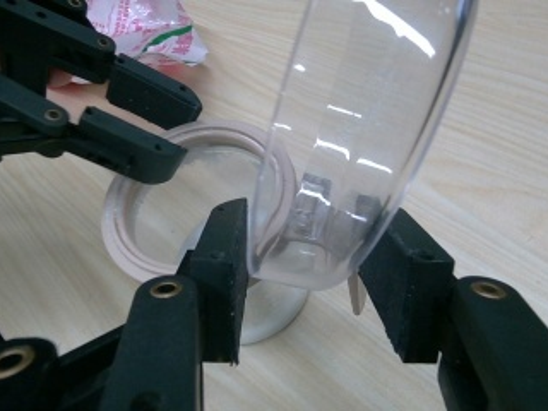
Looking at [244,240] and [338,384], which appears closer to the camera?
[244,240]

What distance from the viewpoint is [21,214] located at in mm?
278

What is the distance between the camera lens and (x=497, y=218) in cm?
21.9

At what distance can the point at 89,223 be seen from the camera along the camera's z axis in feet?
0.863

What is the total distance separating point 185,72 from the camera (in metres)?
0.339

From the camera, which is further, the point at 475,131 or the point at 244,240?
the point at 475,131

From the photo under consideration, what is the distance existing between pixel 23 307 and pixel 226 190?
0.150 meters

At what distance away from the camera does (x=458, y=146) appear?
25.1 cm

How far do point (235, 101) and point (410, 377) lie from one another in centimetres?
23.4

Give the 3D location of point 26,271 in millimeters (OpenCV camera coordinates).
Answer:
(-167, 45, 250)

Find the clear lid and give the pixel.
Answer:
(357,129)

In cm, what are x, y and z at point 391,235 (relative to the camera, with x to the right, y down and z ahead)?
(2.6, 0.7, 8.3)

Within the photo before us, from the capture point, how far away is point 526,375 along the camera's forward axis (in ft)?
0.162

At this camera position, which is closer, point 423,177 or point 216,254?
point 216,254

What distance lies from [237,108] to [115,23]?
0.437ft

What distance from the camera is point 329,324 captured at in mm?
202

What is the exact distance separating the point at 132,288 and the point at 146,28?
0.213m

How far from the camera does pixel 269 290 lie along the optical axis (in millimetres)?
216
